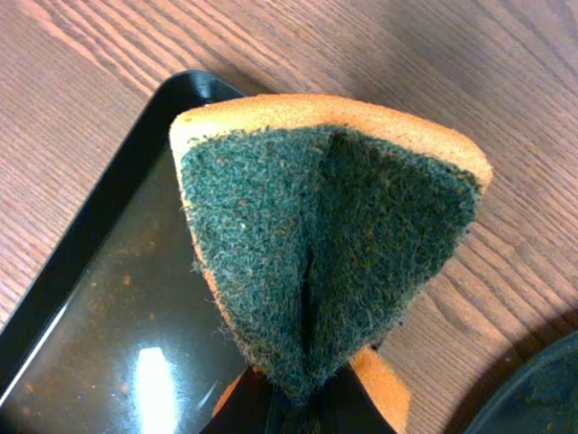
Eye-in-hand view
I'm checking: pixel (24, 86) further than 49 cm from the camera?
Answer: No
